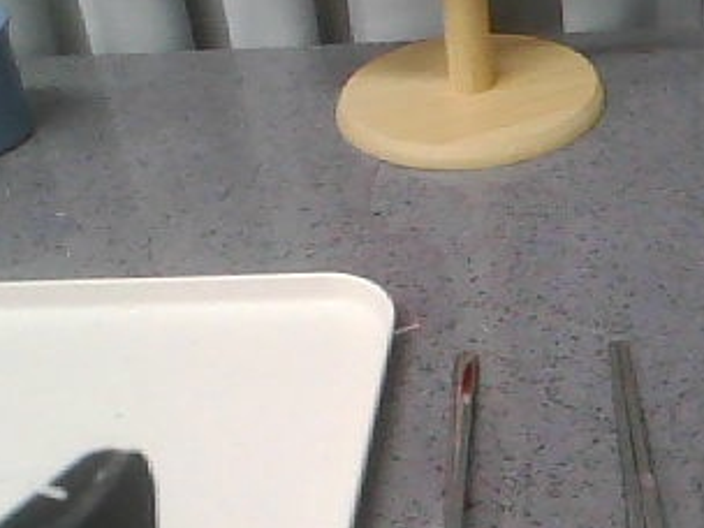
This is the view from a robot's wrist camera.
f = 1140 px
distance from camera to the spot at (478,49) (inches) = 24
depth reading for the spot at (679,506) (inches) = 15
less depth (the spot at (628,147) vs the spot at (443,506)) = spot at (443,506)
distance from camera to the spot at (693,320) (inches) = 18
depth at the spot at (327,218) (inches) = 22
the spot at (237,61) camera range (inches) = 29
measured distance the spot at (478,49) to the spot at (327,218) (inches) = 6
